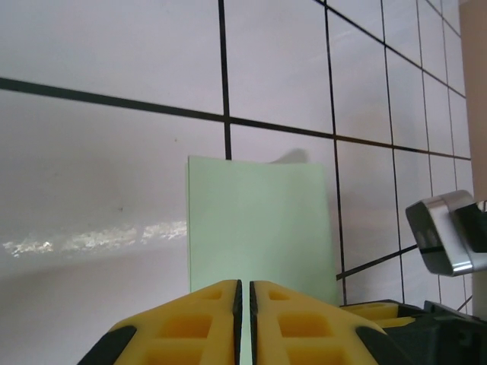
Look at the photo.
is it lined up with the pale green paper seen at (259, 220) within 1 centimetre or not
no
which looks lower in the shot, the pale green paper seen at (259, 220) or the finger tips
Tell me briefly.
In the shot, the finger tips appear lower than the pale green paper seen at (259, 220).
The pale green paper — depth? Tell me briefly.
Maybe 16.5 centimetres.
